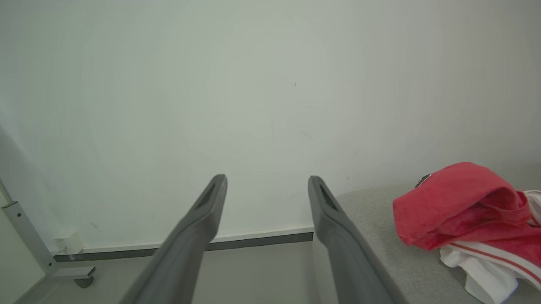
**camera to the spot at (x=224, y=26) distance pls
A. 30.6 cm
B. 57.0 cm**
B

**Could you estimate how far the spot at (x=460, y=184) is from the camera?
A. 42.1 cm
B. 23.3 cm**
B

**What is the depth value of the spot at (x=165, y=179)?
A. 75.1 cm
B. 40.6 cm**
A

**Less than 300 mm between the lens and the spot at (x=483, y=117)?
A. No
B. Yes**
A

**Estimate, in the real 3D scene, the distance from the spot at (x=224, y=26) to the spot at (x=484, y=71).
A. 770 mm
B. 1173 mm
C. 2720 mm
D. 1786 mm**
A

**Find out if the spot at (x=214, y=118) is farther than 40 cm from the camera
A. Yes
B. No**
A

